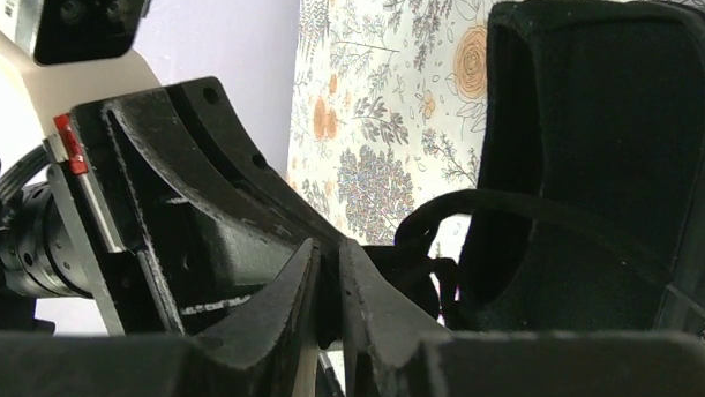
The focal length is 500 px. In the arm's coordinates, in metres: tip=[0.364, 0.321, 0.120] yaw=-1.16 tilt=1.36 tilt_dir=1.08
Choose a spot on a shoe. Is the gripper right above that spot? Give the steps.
Shoe: pixel (635, 87)
Going straight down, the gripper lands at: (481, 239)
Error right in the picture: about 0.045 m
Error up in the picture: about 0.044 m
Picture right, in the arm's axes = (cos(yaw), sin(yaw)) = (cos(-1.16), sin(-1.16)) = (0.399, -0.917)
Picture up, in the arm's axes = (-sin(yaw), cos(yaw)) = (0.917, 0.399)
Move = error right * picture right + error up * picture up = 0.045 * (0.399, -0.917) + 0.044 * (0.917, 0.399) = (0.058, -0.024) m
Goal = tip + move = (0.364, 0.321) + (0.058, -0.024) = (0.422, 0.297) m
Length of the move = sqrt(0.058^2 + (-0.024)^2) = 0.063 m
Lined up (within 0.02 m)? 0.063 >= 0.02, so no
